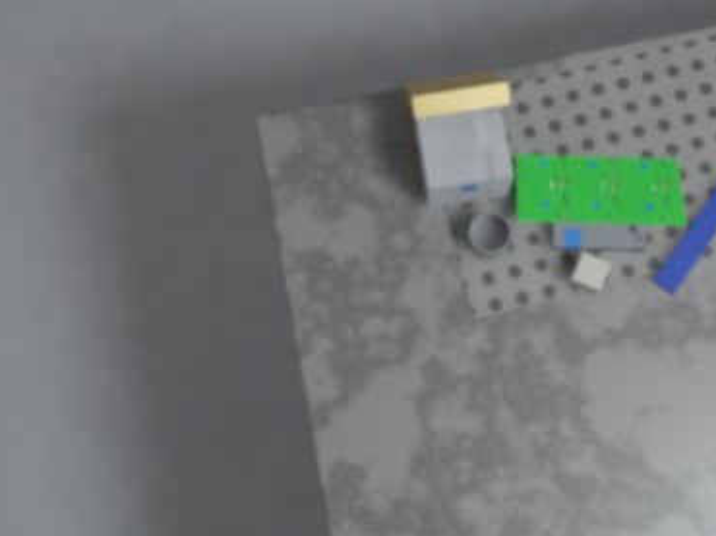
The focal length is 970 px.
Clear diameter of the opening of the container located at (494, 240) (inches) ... 1.5 in
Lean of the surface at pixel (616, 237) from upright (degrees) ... 88 deg
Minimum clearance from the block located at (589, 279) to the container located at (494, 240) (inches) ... 2.8 in
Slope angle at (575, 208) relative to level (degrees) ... 20 deg
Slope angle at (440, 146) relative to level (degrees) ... 0 deg
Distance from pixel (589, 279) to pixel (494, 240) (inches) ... 4.2 in
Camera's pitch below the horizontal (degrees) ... 79 deg
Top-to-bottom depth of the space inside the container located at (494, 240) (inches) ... 1.3 in
